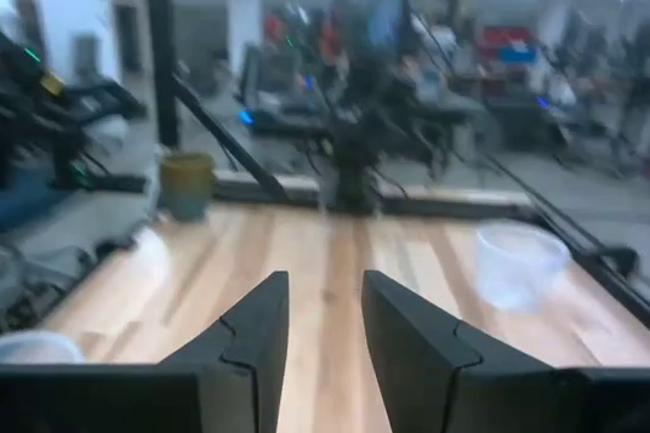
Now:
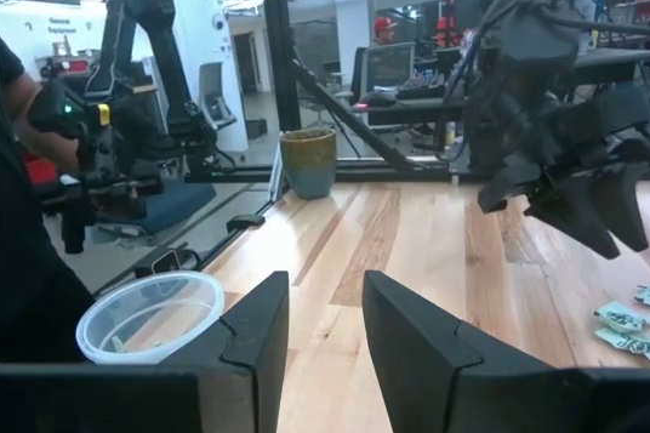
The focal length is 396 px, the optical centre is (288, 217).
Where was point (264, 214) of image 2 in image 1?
[138, 237]
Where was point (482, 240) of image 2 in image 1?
[338, 277]
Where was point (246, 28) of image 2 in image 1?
[130, 1]
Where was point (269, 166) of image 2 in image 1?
[143, 179]
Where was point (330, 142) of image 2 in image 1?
[209, 167]
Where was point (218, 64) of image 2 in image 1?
[95, 36]
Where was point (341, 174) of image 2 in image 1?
[218, 194]
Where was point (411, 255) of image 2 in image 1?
hidden
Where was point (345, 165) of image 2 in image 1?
[223, 185]
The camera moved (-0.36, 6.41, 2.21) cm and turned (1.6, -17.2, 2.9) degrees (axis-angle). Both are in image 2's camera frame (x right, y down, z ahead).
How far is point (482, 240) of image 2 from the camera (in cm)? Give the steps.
In image 1: (338, 277)
Lens distortion: small
Corrected for the turn = (338, 277) rotated by (-1.6, 17.2, -2.9) degrees = (472, 288)
Shift in y = 288 − 240 = 48 px
Pixels from centre = 288 − 217 = 71 px
Depth = (focal length × move down − pixels from centre × move ahead) / shift = (396 × 6.41 − 71 × 2.21) / 48 = (2538.36 − 156.91) / 48 = 2381.45 / 48 = 49.6 cm
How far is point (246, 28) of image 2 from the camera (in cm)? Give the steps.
In image 1: (130, 1)
Lens distortion: small
Corrected for the turn = (130, 1) rotated by (-1.6, 17.2, -2.9) degrees = (248, 35)
Shift in y = 35 − 28 = 7 px, too small to triangulate
Estimated depth ≈ 446.6 cm
